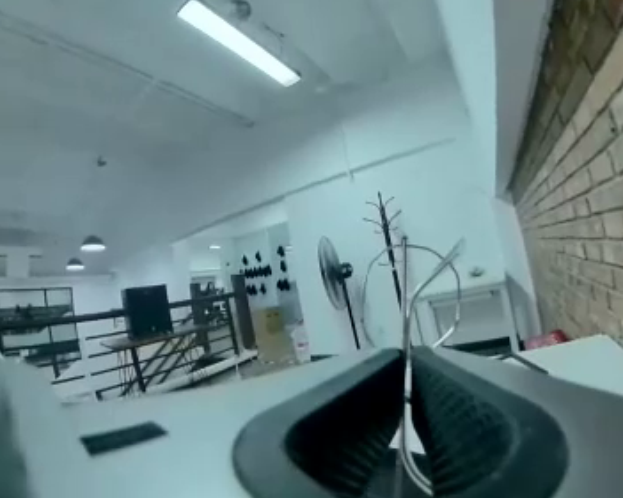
### What distance separates pixel 171,190 from the camera? Use m. Format: JSON
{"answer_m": 5.31}

### Does pixel 307,185 appear closer to the camera than pixel 583,199 in this picture? Format: JSON
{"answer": false}

### From where this photo was taken, how far away is pixel 393,121? Use m. Format: JSON
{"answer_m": 2.67}

### the depth at pixel 254,199? Use m. Format: JSON
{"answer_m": 3.99}

